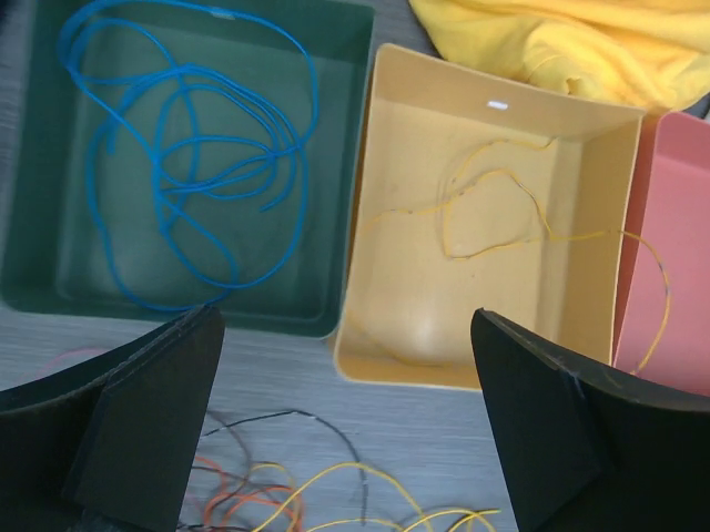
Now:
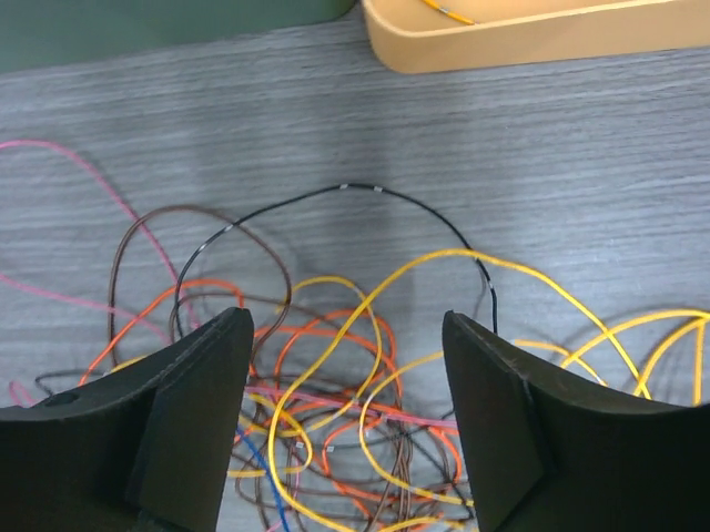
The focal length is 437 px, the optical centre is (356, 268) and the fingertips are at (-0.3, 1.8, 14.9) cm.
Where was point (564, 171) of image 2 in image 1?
[411, 423]
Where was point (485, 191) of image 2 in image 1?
[370, 427]
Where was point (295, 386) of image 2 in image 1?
out of view
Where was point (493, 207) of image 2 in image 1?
[372, 437]
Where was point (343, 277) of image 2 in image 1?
[280, 465]
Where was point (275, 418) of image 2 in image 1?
out of view
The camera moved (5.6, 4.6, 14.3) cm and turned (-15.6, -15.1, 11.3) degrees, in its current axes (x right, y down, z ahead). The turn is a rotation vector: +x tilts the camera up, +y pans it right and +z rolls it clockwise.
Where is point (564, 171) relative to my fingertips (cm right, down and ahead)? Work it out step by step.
Same point in image 1: (411, 423)
Lens distortion: small
Corrected for the turn = (411, 423) rotated by (15.6, 15.1, -11.3) degrees = (547, 279)
Parallax in y = 279 - 171 = 108 px
Pixels from centre = 279 - 268 = 11 px
Depth = (focal length * move down - pixels from centre * move ahead) / parallax = (437 * 4.6 - 11 * 14.3) / 108 = (2010.2 - 157.3) / 108 = 1852.9 / 108 = 17.2 cm
Right of the camera = (x - centre x) * depth / focal length = (564 - 356) * 17.2 / 437 = 8.2 cm
Down from the camera = (y - centre y) * depth / focal length = (171 - 268) * 17.2 / 437 = -3.8 cm
Offset = (right, down, depth) - fingertips = (8.2, -3.8, 17.2) - (-0.3, 1.8, 14.9) = (8.5, -5.6, 2.3) cm
If I closed now, would that point be between the fingertips? no
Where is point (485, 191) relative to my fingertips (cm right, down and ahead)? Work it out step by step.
Same point in image 1: (370, 427)
Lens distortion: small
Corrected for the turn = (370, 427) rotated by (15.6, 15.1, -11.3) degrees = (504, 289)
Parallax in y = 289 - 191 = 98 px
Pixels from centre = 289 - 268 = 21 px
Depth = (focal length * move down - pixels from centre * move ahead) / parallax = (437 * 4.6 - 21 * 14.3) / 98 = (2010.2 - 300.3) / 98 = 1709.9 / 98 = 17.4 cm
Right of the camera = (x - centre x) * depth / focal length = (485 - 356) * 17.4 / 437 = 5.1 cm
Down from the camera = (y - centre y) * depth / focal length = (191 - 268) * 17.4 / 437 = -3.1 cm
Offset = (right, down, depth) - fingertips = (5.1, -3.1, 17.4) - (-0.3, 1.8, 14.9) = (5.4, -4.9, 2.5) cm
If I closed now, would that point be between the fingertips? no
